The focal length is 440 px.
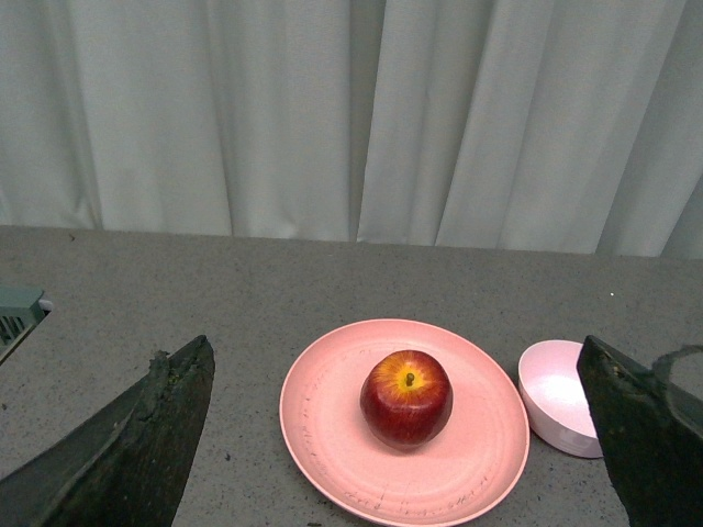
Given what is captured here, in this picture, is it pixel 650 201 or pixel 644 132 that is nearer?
pixel 644 132

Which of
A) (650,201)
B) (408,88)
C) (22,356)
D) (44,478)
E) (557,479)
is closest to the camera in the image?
(44,478)

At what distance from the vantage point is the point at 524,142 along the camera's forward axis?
2.030 feet

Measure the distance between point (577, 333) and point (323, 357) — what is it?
32.7 cm

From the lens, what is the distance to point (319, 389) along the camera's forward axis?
440mm

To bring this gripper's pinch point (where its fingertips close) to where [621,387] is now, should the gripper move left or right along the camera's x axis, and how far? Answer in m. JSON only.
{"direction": "right", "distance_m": 0.042}

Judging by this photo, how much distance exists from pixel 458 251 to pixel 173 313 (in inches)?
17.00

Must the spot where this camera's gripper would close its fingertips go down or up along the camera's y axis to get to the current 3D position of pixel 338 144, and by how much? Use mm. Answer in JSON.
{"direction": "up", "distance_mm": 196}

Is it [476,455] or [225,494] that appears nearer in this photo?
[225,494]

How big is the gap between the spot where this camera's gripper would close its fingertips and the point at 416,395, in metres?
0.273

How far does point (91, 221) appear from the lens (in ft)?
2.311

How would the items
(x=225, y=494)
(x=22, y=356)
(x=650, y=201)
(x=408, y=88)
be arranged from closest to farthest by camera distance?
1. (x=225, y=494)
2. (x=22, y=356)
3. (x=408, y=88)
4. (x=650, y=201)

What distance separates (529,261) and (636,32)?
0.327 metres

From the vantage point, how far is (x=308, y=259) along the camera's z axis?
656 millimetres

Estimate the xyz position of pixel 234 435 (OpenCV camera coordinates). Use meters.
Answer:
(-0.106, 0.151, 0.400)

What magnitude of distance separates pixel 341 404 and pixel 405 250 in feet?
1.066

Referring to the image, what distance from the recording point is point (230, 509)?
343 millimetres

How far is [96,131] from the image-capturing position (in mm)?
613

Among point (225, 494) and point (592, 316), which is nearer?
point (225, 494)

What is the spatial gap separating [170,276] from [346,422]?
33.7cm

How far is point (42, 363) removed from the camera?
46.1 centimetres

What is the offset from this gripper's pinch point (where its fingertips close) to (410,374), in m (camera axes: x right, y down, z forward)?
(0.040, 0.069, 0.266)

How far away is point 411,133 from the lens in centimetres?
60.0

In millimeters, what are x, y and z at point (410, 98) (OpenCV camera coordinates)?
(78, -225, 572)

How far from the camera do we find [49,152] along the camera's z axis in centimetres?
63.0

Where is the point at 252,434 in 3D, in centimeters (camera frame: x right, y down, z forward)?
(-9.0, 15.1, 40.2)

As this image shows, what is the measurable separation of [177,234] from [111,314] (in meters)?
0.201
